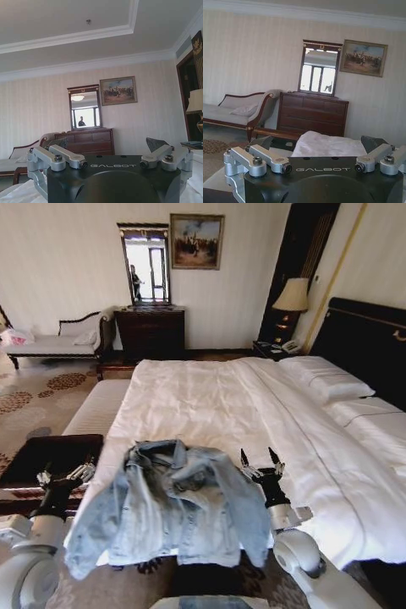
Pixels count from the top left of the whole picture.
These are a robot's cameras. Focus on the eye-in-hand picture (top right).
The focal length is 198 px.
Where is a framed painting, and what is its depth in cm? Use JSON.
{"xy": [363, 58], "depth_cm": 356.9}
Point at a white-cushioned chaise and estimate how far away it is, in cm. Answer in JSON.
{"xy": [217, 112], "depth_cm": 315.4}
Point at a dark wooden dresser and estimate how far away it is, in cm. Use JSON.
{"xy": [311, 114], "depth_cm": 324.3}
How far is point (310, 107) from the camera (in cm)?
324.0
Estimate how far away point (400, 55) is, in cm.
351.2
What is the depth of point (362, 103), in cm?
359.8
